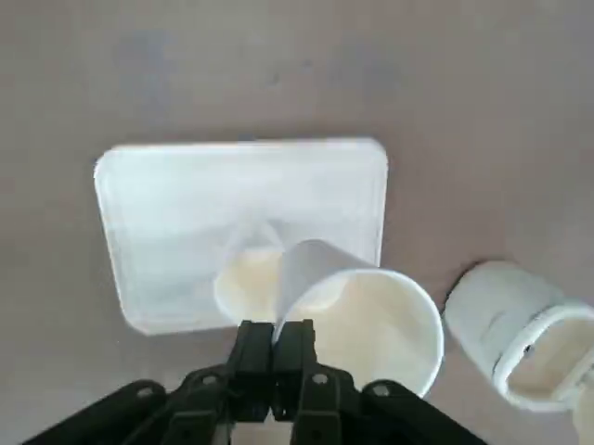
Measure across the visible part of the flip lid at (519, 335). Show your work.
True size: about 13.2 cm
Endpoints: (492, 385), (550, 283)
Apparent size = sqrt((550 - 492)^2 + (385 - 283)^2) = 117 px
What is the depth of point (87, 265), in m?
0.390
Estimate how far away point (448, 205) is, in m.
0.439
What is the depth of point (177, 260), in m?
0.404
